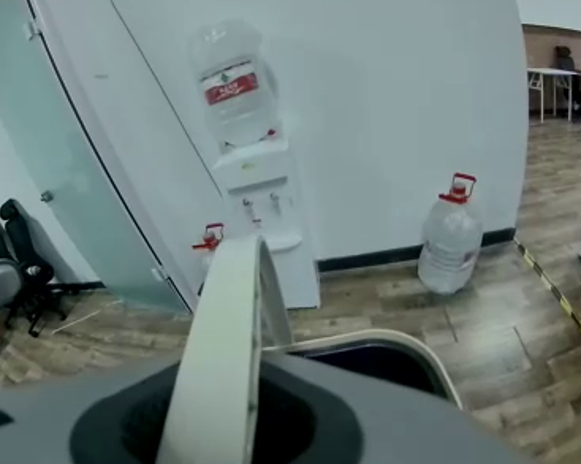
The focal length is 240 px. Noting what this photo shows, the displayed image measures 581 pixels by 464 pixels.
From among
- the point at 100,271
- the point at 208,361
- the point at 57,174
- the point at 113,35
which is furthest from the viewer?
the point at 100,271

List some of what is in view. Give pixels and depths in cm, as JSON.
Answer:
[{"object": "handle", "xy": [217, 365], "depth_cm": 6.3}]

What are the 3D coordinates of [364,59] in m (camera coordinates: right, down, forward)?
(0.319, -0.665, 0.831)

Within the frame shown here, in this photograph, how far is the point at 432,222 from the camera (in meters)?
1.07

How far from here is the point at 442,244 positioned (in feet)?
3.33

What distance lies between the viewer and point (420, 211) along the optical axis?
3.868 feet

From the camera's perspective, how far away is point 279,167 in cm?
81.7

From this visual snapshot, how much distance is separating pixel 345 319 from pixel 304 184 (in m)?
0.67

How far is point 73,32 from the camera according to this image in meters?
0.57

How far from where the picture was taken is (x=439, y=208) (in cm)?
102.1

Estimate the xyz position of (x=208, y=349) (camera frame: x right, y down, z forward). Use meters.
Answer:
(-0.025, 0.038, 0.068)

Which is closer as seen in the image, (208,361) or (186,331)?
(208,361)

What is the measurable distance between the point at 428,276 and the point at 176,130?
1.40 metres

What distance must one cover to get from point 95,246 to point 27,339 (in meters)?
1.40

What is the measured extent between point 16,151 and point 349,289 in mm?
2228

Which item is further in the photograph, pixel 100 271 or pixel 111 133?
pixel 100 271

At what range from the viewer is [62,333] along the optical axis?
1.27m

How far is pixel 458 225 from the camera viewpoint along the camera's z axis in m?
0.94
